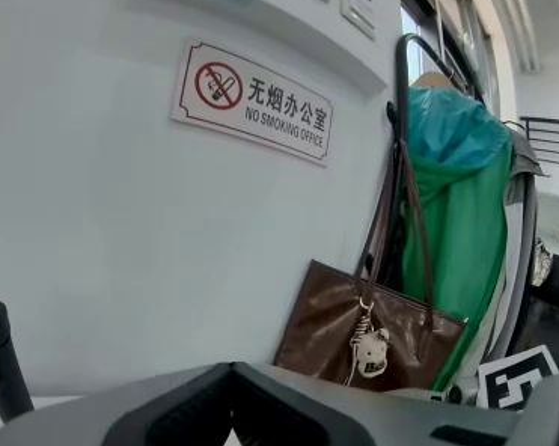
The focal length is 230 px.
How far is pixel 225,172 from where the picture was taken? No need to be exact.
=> In camera coordinates, pixel 225,172 has a depth of 29 cm.
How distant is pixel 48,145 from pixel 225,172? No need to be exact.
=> Measured point to point, pixel 225,172 and pixel 48,145 are 21 cm apart.
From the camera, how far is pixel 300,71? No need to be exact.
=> Measured from the camera, pixel 300,71 is 34 cm away.
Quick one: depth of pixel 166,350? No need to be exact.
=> The distance from the camera to pixel 166,350 is 26 cm.
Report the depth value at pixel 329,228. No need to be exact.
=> From the look of it, pixel 329,228 is 41 cm from the camera.
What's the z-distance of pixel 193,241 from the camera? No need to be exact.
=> The distance between the lens and pixel 193,241 is 27 cm.
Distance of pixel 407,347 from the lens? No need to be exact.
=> Pixel 407,347 is at a depth of 35 cm.
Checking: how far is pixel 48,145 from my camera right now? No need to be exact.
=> The range from the camera to pixel 48,145 is 16 cm.
